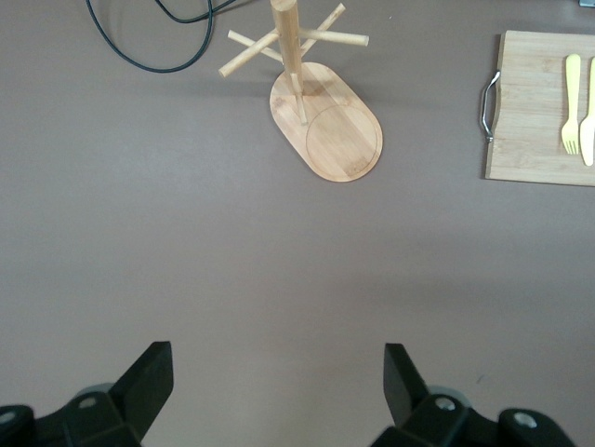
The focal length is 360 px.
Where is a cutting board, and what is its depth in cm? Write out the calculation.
Pixel: (525, 151)
Opposite edges: (540, 181), (548, 34)
Span in the image = √((548 - 540)² + (181 - 34)²) = 147 px
Physical span ≈ 23.8 cm
Depth = focal length × physical span / span in the image = 360 × 23.8 / 147 = 58.3 cm
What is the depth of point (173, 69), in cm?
61.4
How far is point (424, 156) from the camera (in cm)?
61.7
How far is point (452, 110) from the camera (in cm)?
60.9
